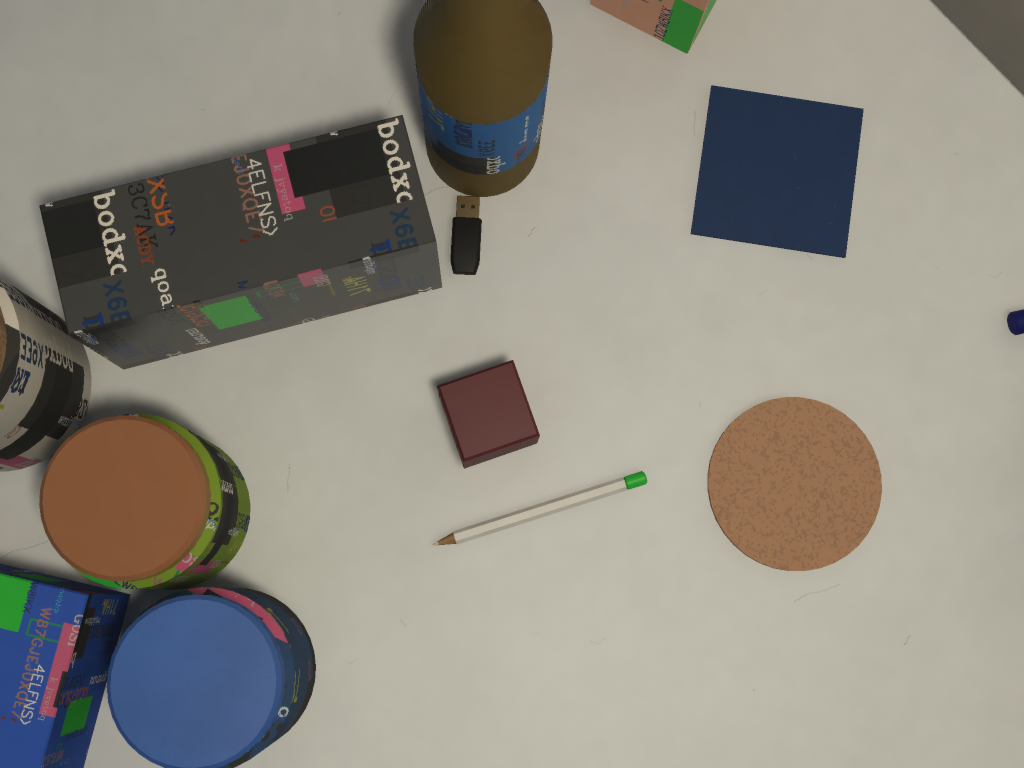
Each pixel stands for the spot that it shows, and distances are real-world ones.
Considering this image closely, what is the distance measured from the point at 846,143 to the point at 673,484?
0.667ft

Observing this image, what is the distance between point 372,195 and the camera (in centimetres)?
63.5

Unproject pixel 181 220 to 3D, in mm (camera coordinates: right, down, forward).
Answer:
(-148, -73, 631)

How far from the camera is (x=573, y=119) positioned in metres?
0.744

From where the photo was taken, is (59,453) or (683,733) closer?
(59,453)

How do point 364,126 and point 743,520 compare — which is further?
point 743,520

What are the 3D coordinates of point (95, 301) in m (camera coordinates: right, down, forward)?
(-0.185, -0.037, 0.625)

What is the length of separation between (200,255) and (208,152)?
127 millimetres

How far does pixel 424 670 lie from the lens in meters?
0.701

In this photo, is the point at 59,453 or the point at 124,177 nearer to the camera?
the point at 59,453

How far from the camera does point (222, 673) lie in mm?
595

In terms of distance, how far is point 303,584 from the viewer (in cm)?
70.5

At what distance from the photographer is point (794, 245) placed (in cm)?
73.4

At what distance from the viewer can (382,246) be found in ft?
2.071

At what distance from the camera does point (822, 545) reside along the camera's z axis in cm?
71.0

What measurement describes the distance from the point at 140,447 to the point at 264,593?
122mm

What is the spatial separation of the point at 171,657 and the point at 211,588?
0.122 ft
